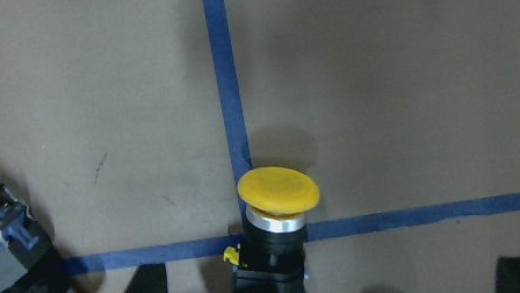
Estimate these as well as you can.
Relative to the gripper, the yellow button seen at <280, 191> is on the left.
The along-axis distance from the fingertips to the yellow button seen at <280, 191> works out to 8.7 cm.
